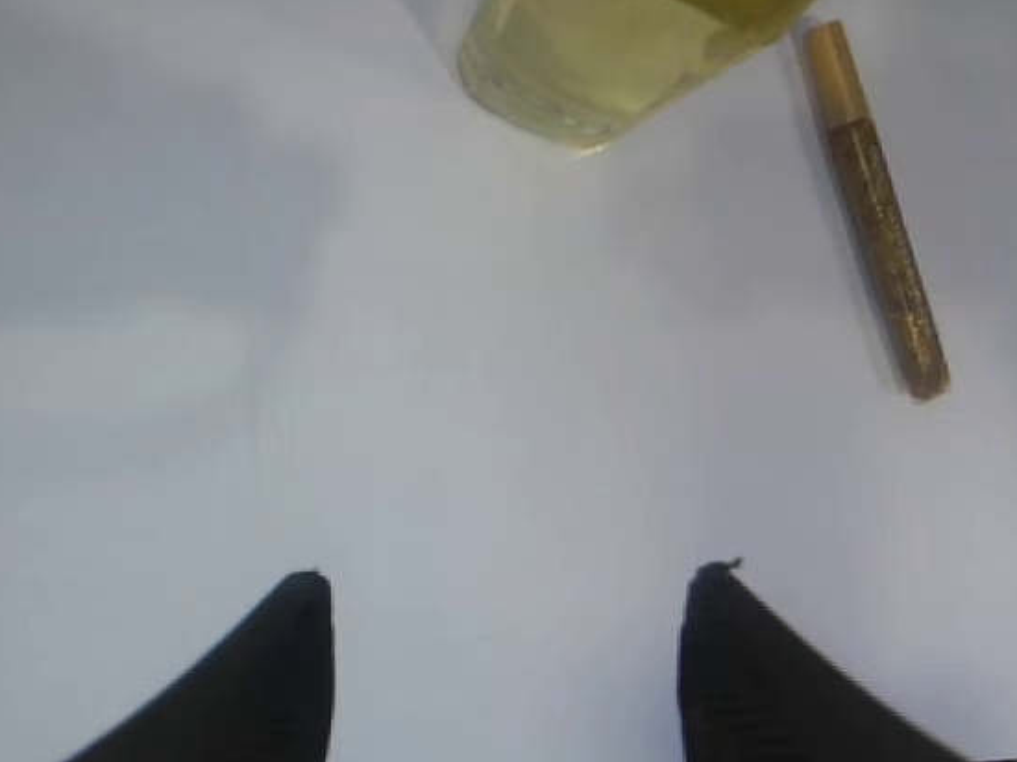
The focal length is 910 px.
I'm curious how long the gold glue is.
130mm
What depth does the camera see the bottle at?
193mm
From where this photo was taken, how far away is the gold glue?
302mm
